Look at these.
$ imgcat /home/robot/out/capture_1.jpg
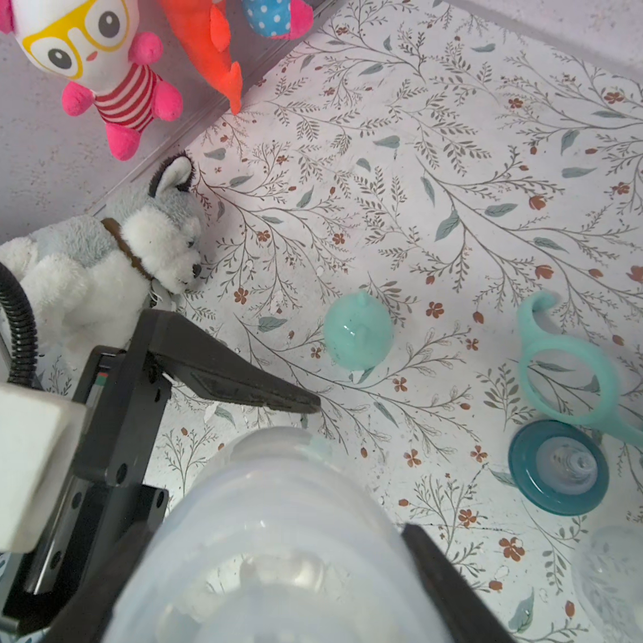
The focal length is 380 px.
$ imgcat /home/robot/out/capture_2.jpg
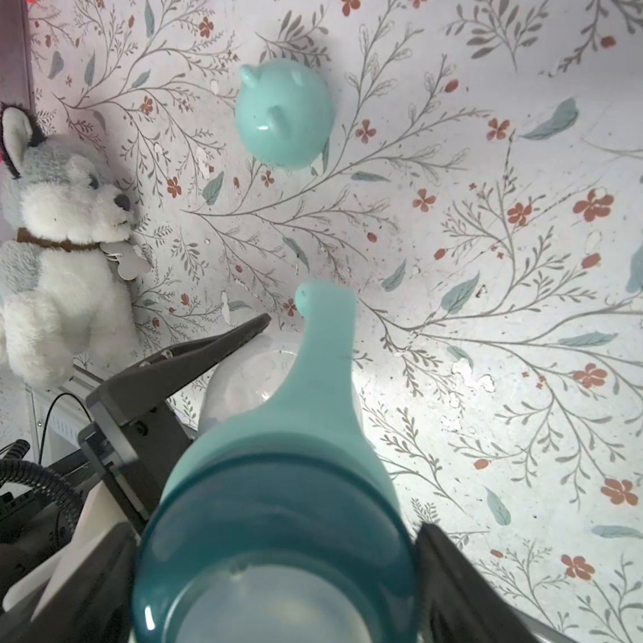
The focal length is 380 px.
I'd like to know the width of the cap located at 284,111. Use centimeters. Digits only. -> 7.1
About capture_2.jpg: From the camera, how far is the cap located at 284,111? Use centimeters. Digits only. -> 25.2
